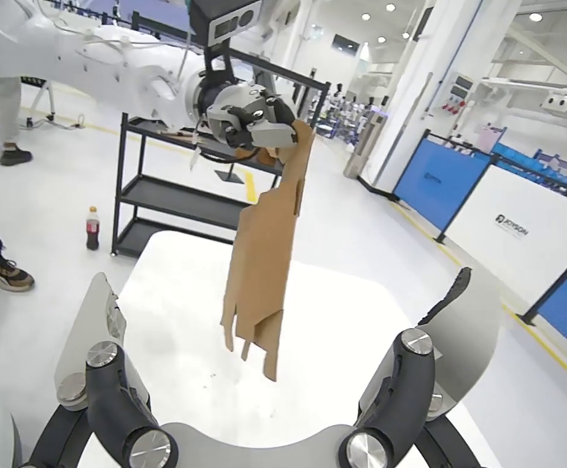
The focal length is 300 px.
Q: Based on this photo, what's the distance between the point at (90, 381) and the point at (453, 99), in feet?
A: around 15.7 ft
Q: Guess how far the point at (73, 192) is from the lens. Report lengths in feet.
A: around 6.4 ft
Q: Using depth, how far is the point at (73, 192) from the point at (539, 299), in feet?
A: around 13.2 ft
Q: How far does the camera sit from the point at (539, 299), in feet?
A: around 9.0 ft
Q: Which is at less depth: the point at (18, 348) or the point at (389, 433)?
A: the point at (389, 433)
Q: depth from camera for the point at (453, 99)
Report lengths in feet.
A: around 12.9 ft
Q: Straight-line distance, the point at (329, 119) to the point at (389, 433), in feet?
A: around 20.1 ft
